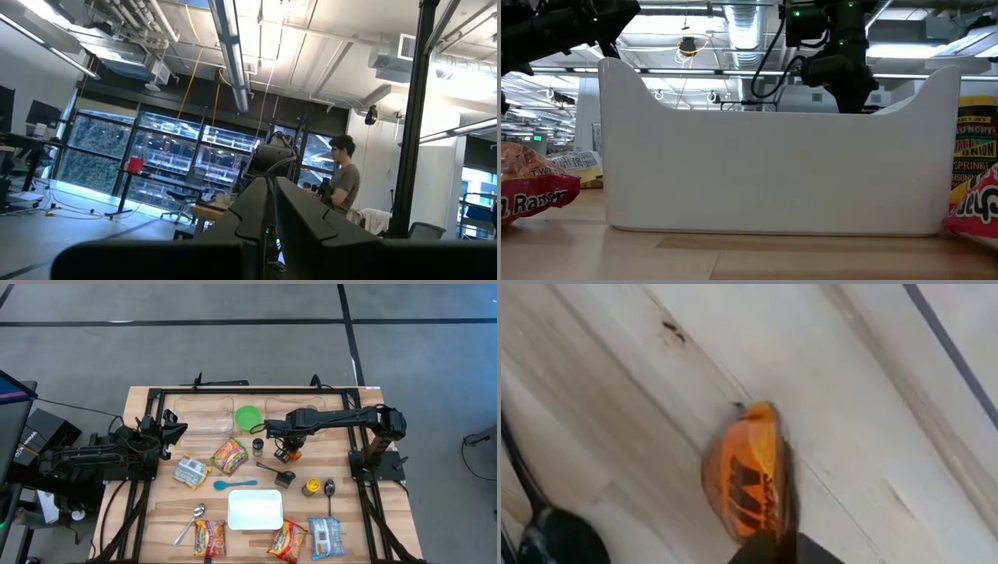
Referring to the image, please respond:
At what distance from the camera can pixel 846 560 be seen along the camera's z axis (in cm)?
21.9

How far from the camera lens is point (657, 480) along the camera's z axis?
0.660ft

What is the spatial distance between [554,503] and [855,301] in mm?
146

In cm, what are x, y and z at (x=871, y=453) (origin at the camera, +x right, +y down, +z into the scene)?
(5.1, 1.3, 20.8)

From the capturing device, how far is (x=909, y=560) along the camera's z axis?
222 mm

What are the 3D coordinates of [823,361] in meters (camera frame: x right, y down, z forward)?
(0.029, -0.024, 0.198)

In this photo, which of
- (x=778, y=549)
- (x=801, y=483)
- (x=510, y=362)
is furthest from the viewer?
(x=801, y=483)

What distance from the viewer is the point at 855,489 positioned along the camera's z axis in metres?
0.21

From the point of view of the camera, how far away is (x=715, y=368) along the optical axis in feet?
0.64

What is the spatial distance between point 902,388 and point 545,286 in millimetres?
144

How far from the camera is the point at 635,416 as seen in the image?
195 millimetres

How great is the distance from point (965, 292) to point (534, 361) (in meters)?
0.17

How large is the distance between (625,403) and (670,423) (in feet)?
0.06

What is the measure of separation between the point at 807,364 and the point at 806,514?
6.5 cm

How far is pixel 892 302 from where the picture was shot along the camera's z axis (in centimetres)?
19.5

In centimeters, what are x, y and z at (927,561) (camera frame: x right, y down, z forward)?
(8.3, 6.4, 22.3)

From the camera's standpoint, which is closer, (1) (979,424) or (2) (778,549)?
(2) (778,549)

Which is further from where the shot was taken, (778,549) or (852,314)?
(852,314)

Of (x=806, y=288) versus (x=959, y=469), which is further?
(x=959, y=469)

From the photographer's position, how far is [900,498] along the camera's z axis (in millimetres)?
214

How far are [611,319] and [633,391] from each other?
2.8 cm

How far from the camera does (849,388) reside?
0.660 ft

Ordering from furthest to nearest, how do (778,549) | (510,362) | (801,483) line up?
1. (801,483)
2. (510,362)
3. (778,549)
